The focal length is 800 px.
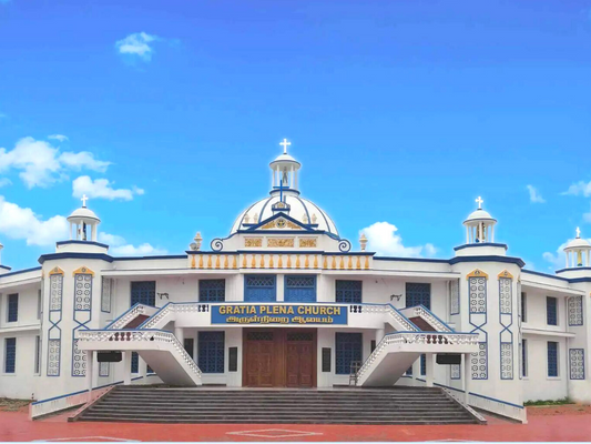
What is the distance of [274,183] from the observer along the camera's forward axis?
39177 millimetres

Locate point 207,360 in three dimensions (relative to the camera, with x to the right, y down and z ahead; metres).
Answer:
(-3.62, 5.70, 32.86)

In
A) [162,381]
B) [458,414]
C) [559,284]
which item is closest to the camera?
[458,414]

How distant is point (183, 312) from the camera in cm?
3129

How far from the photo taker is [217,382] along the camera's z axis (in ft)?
107

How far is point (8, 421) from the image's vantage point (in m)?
25.7

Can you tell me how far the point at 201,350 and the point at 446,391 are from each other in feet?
34.5

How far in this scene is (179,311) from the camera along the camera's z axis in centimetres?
3135

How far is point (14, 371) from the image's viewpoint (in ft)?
120

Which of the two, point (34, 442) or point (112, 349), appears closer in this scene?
point (34, 442)

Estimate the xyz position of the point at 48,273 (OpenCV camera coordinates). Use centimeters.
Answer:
(-1025, 214, 3290)

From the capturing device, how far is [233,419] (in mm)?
24898

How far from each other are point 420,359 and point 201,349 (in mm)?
9135

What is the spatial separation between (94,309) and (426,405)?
1411 cm

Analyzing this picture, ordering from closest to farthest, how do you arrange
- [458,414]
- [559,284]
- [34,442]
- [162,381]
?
[34,442] → [458,414] → [162,381] → [559,284]

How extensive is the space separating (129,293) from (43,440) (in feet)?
46.2

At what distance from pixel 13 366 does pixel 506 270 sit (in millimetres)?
22488

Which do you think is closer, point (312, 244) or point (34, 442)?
point (34, 442)

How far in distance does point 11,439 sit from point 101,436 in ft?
7.45

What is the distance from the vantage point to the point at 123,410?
25881mm

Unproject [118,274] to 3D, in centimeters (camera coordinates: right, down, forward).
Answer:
(-735, 218, 3294)

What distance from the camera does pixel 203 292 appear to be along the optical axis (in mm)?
33701

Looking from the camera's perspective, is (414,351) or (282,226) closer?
(414,351)
